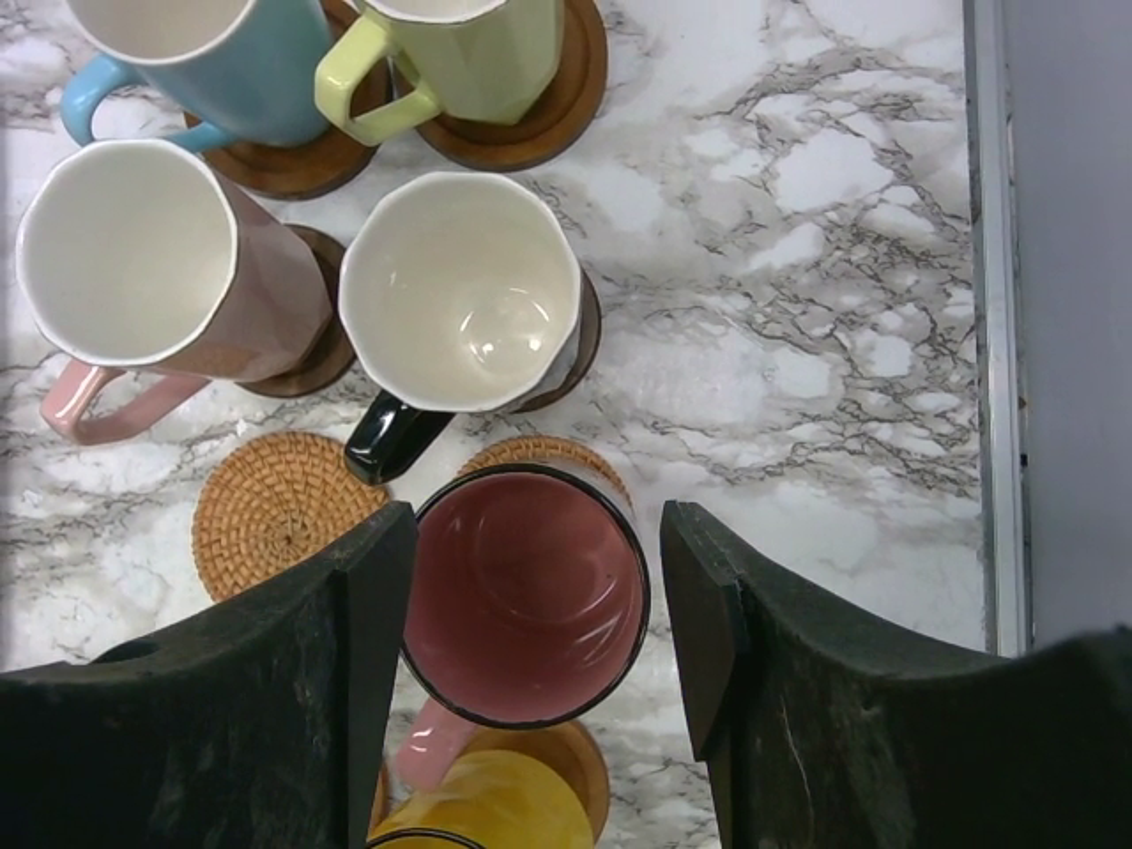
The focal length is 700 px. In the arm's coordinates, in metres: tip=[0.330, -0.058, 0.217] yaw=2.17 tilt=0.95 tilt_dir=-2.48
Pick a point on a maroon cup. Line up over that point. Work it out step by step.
Maroon cup: at (527, 602)
Going straight down, the gripper lands at: (578, 490)
Gap right in the image: about -0.025 m
Gap up in the image: about -0.054 m
Image right, in the arm's axes = (cos(yaw), sin(yaw)) = (cos(2.17), sin(2.17)) = (-0.564, 0.826)
Image up, in the arm's axes = (-sin(yaw), cos(yaw)) = (-0.826, -0.564)
Move = gap right * image right + gap up * image up = -0.025 * (-0.564, 0.826) + (-0.054) * (-0.826, -0.564) = (0.059, 0.010) m
Target = tip + move = (0.330, -0.058) + (0.059, 0.010) = (0.389, -0.048) m
Length of the move = sqrt(0.059^2 + 0.010^2) = 0.060 m
Lined up to begin with (within 0.02 m)? 0.060 >= 0.02, so no
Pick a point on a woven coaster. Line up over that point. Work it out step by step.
Woven coaster: at (524, 450)
Going straight down, the gripper lands at: (578, 490)
Gap right in the image: about -0.028 m
Gap up in the image: about 0.019 m
Image right, in the arm's axes = (cos(yaw), sin(yaw)) = (cos(2.17), sin(2.17)) = (-0.564, 0.826)
Image up, in the arm's axes = (-sin(yaw), cos(yaw)) = (-0.826, -0.564)
Move = gap right * image right + gap up * image up = -0.028 * (-0.564, 0.826) + 0.019 * (-0.826, -0.564) = (0.000, -0.034) m
Target = tip + move = (0.330, -0.058) + (0.000, -0.034) = (0.330, -0.092) m
Length of the move = sqrt(0.000^2 + (-0.034)^2) = 0.034 m
Lined up to begin with (within 0.02 m)? 0.034 >= 0.02, so no
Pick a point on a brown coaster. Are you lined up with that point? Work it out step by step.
Brown coaster: at (312, 168)
Going straight down, the gripper lands at: (578, 490)
Gap right in the image: about -0.136 m
Gap up in the image: about 0.164 m
Image right, in the arm's axes = (cos(yaw), sin(yaw)) = (cos(2.17), sin(2.17)) = (-0.564, 0.826)
Image up, in the arm's axes = (-sin(yaw), cos(yaw)) = (-0.826, -0.564)
Move = gap right * image right + gap up * image up = -0.136 * (-0.564, 0.826) + 0.164 * (-0.826, -0.564) = (-0.059, -0.205) m
Target = tip + move = (0.330, -0.058) + (-0.059, -0.205) = (0.271, -0.263) m
Length of the move = sqrt((-0.059)^2 + (-0.205)^2) = 0.213 m
Lined up (within 0.02 m)? 0.213 >= 0.02, so no
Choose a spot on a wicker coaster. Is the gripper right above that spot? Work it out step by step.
Wicker coaster: at (280, 499)
Going straight down, the gripper lands at: (578, 490)
Gap right in the image: about -0.154 m
Gap up in the image: about -0.005 m
Image right, in the arm's axes = (cos(yaw), sin(yaw)) = (cos(2.17), sin(2.17)) = (-0.564, 0.826)
Image up, in the arm's axes = (-sin(yaw), cos(yaw)) = (-0.826, -0.564)
Move = gap right * image right + gap up * image up = -0.154 * (-0.564, 0.826) + (-0.005) * (-0.826, -0.564) = (0.091, -0.124) m
Target = tip + move = (0.330, -0.058) + (0.091, -0.124) = (0.421, -0.182) m
Length of the move = sqrt(0.091^2 + (-0.124)^2) = 0.154 m
Lined up (within 0.02 m)? 0.154 >= 0.02, so no
